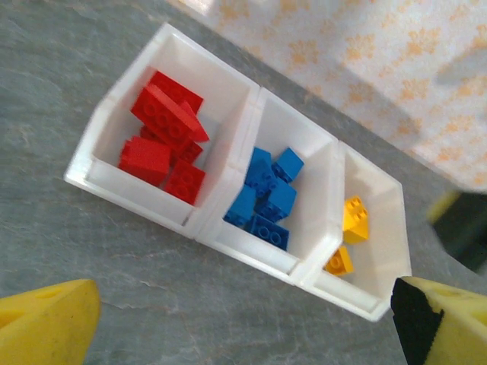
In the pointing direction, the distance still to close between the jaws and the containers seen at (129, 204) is 15.0 cm.
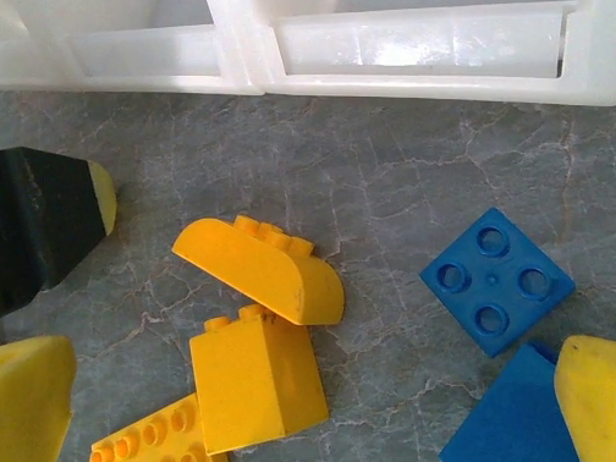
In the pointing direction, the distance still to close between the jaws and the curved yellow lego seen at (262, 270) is 6.4 cm.
